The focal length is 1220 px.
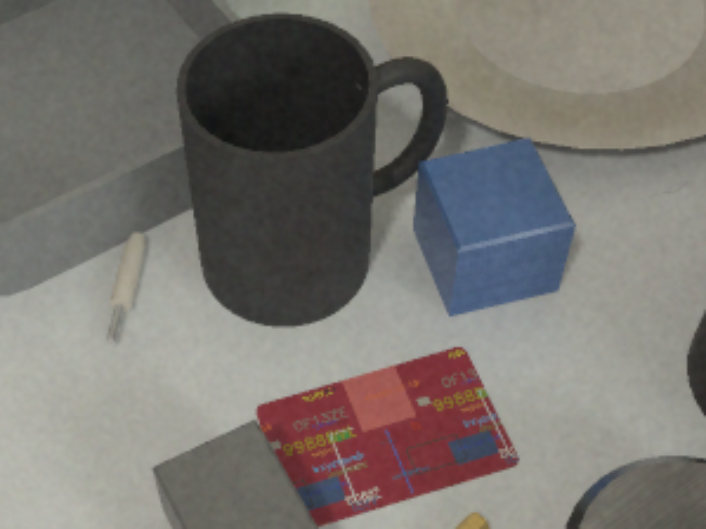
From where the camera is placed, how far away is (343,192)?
433mm

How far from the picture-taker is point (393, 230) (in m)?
0.517

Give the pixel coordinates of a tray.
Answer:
[31,100]

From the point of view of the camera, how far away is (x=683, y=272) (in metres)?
0.507

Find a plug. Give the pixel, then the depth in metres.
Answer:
[126,282], 0.488 metres

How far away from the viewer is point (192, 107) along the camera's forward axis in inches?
17.41

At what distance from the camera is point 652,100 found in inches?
21.62

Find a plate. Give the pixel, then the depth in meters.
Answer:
[591, 1], 0.594 meters

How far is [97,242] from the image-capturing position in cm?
50.0

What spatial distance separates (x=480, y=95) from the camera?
0.546 meters
